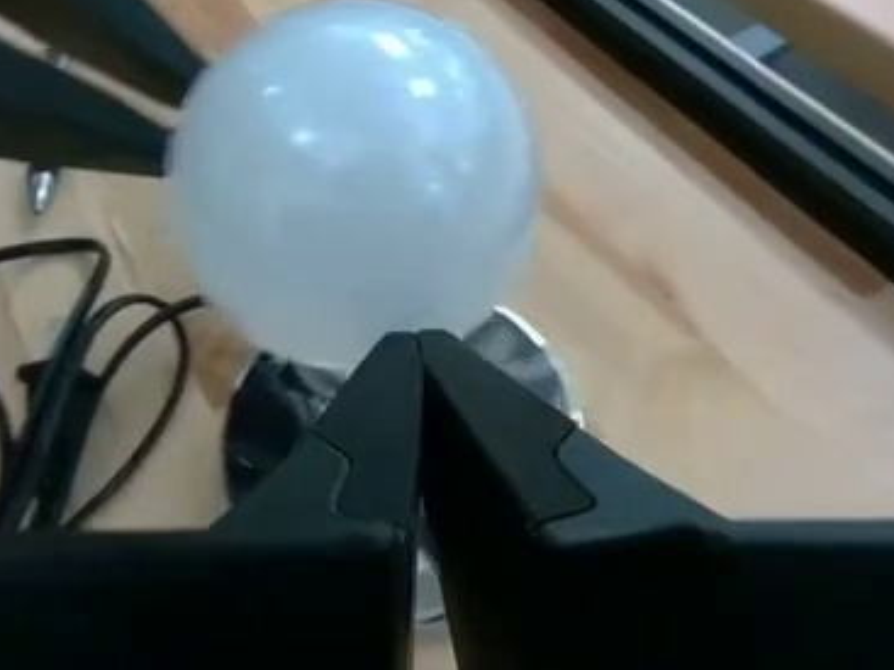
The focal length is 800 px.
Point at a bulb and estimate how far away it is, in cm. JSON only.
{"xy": [351, 176], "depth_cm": 11.1}
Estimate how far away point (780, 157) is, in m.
0.258
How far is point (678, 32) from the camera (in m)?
0.294
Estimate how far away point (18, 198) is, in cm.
31.0
